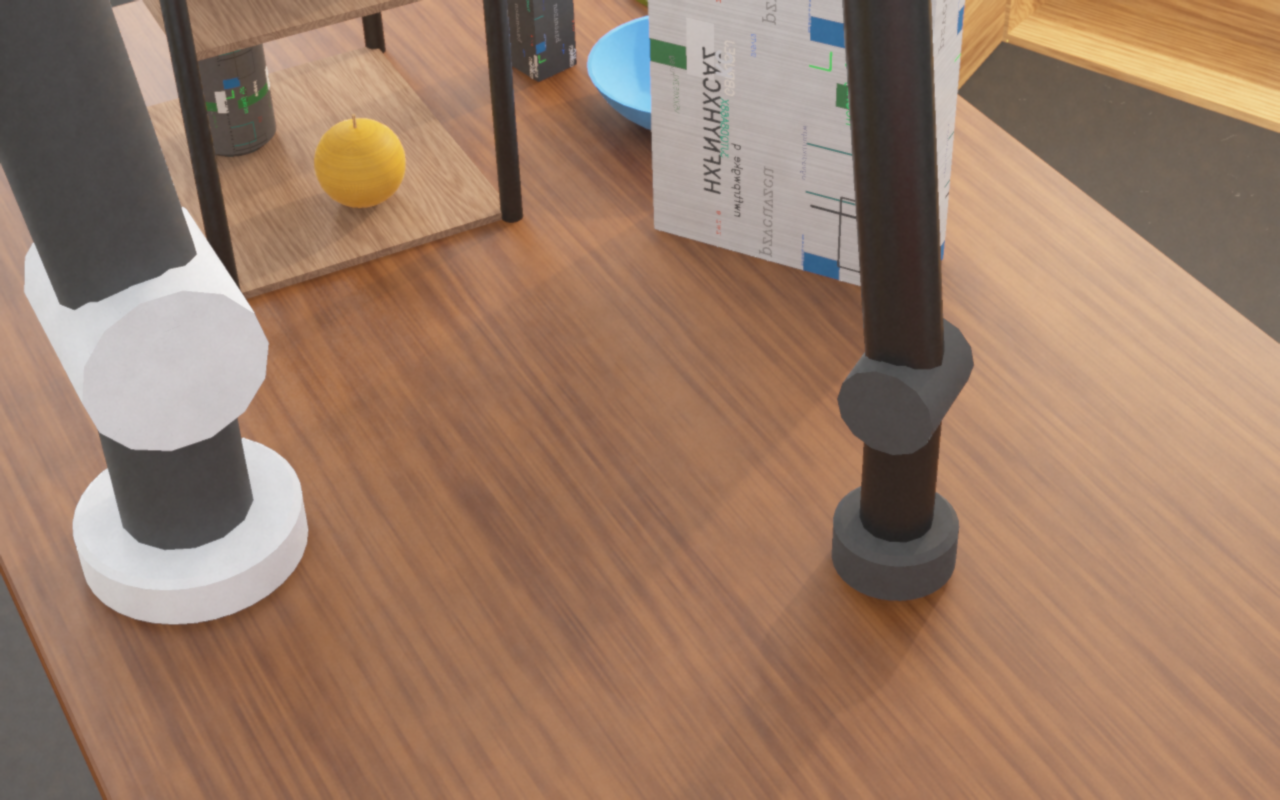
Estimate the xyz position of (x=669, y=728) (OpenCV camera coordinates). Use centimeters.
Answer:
(1.6, 17.5, 110.9)

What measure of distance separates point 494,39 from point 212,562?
0.41 meters

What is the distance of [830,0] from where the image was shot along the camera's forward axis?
1.28m

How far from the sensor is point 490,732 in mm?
1110

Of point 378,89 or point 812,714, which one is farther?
point 378,89

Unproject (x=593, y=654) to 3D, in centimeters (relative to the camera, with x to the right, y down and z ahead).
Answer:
(-2.6, 14.0, 115.1)

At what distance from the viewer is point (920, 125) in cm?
100.0

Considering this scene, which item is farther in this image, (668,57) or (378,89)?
(378,89)

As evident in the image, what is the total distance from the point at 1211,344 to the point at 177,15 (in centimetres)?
68.1

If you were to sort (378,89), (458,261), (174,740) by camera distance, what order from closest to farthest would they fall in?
1. (174,740)
2. (458,261)
3. (378,89)

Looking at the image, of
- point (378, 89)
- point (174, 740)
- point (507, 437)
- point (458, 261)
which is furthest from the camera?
point (378, 89)

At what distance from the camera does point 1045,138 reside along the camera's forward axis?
298.0 centimetres

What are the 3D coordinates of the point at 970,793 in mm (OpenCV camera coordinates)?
(169, 202, 1070)

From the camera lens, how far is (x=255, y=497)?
1.21 m

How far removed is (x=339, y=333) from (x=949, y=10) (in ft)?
1.46

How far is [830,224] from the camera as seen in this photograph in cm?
138.1

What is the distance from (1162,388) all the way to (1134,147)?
1722 millimetres

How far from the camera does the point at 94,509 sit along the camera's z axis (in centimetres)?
120.0

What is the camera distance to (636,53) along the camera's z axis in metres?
1.60

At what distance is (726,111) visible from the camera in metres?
1.36

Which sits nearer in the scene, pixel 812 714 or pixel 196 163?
pixel 812 714

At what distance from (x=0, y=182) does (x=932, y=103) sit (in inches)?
31.53

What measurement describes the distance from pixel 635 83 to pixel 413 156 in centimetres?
18.5
